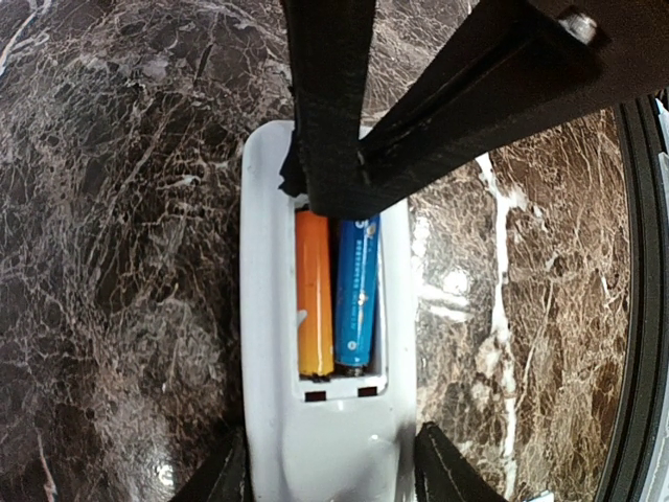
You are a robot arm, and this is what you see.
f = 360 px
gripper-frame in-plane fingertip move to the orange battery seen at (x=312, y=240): 1 centimeter to the left, 5 centimeters up
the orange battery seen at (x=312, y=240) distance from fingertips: 6 centimeters
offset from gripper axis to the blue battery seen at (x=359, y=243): 1 centimeter right and 5 centimeters up
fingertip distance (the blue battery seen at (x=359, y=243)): 6 centimeters
